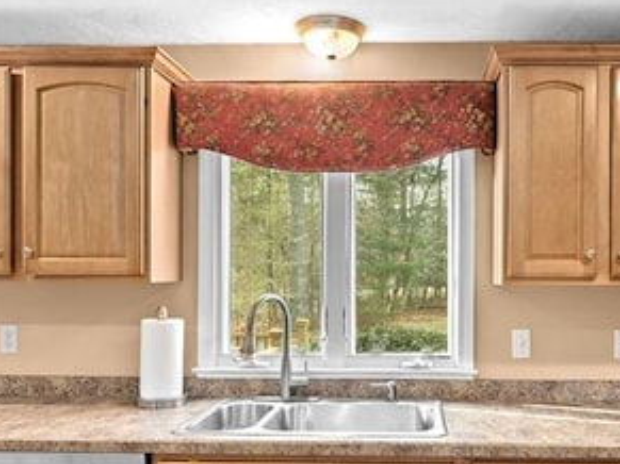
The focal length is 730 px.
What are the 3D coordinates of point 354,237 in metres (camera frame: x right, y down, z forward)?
(0.18, 0.02, 2.88)

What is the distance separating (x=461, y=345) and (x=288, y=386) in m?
0.67

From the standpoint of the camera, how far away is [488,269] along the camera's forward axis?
2702 millimetres

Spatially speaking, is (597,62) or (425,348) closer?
(597,62)

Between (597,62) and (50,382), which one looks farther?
(50,382)

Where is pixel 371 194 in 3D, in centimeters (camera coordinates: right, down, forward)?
(25, -14, 289)

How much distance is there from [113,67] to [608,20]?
167 centimetres

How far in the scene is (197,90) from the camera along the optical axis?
2818 mm

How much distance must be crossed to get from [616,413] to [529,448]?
545 mm

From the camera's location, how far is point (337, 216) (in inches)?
114

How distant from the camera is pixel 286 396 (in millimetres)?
2671

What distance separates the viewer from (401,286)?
2844mm

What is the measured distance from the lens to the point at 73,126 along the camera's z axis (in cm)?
260

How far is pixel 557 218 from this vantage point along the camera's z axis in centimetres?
238

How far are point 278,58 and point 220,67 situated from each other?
0.73 ft

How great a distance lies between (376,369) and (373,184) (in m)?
0.72

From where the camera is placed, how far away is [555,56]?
7.86ft

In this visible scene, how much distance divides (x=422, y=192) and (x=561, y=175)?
2.04 ft

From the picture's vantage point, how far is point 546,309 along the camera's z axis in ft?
8.80

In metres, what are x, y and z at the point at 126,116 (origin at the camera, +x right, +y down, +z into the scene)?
(-0.60, -0.38, 2.58)
